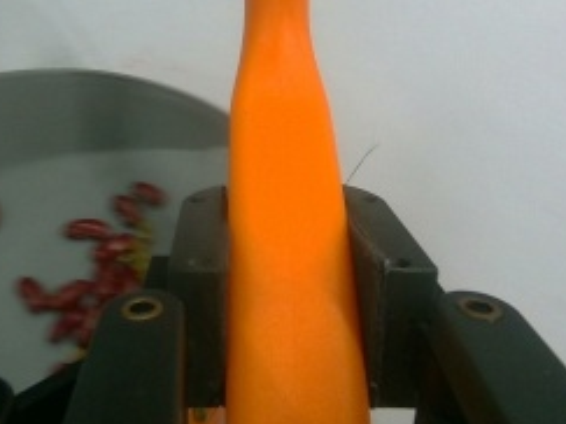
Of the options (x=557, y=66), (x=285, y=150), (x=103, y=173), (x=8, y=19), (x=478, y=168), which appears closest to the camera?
(x=285, y=150)

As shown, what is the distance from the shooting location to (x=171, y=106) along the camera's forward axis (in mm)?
227

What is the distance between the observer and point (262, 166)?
9.8 cm

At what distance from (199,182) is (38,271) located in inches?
2.75

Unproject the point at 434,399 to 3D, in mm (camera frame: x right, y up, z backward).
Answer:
(22, -27, -76)

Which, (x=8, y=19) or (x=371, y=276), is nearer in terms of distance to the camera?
(x=371, y=276)

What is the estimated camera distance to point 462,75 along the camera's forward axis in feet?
0.87

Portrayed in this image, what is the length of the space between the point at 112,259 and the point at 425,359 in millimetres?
131

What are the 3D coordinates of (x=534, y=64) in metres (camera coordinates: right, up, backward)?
(0.132, 0.078, -0.279)

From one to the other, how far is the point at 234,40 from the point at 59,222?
134 millimetres

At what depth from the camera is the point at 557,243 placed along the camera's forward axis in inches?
8.29

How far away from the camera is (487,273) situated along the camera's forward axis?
0.649 ft

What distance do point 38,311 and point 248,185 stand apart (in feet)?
0.36

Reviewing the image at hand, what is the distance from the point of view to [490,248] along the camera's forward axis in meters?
0.20

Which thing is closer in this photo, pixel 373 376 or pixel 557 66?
pixel 373 376

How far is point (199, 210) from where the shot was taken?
97 millimetres

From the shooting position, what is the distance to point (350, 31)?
27.6cm

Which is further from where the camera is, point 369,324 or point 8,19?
point 8,19

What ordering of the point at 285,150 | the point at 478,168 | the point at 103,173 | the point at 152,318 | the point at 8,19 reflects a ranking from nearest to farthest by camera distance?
the point at 152,318, the point at 285,150, the point at 103,173, the point at 478,168, the point at 8,19

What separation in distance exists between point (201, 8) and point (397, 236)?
0.754 feet

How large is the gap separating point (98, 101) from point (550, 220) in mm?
197

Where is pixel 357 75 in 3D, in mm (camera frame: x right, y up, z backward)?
(36, 68, -256)

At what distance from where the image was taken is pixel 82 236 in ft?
0.60
